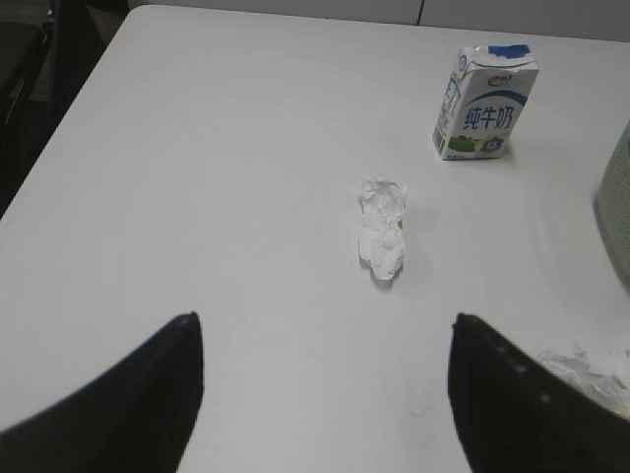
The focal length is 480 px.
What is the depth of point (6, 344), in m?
0.345
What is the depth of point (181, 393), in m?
0.104
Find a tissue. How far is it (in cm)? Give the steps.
Location: (384, 197)
Opposite edges: (361, 227), (401, 229)
Span in pixels = √((401 - 361)² + (229 - 227)²) = 40 px
Physical span ≈ 3.4 cm
Depth = focal length · physical span / span in pixels = 480 · 3.4 / 40 = 40.8 cm
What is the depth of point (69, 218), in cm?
41.9
